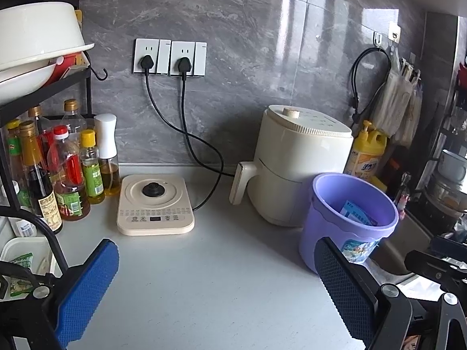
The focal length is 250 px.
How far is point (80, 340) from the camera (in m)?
0.273
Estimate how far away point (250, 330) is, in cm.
34.1
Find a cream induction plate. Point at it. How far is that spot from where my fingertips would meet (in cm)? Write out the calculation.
Where the fingertips would meet: at (214, 236), depth ~ 13.1 cm
Cream induction plate: at (156, 206), depth ~ 56.0 cm
Forward = object depth - fingertip depth = 56.0 - 13.1 = 42.9 cm
Right of the fingertips ~ -13.5 cm
Down from the fingertips ~ 4.4 cm
Total distance = sqrt(forward**2 + right**2 + down**2) = sqrt(42.9**2 + (-13.5)**2 + 4.4**2) = 45.2 cm
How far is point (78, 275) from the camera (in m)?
0.079
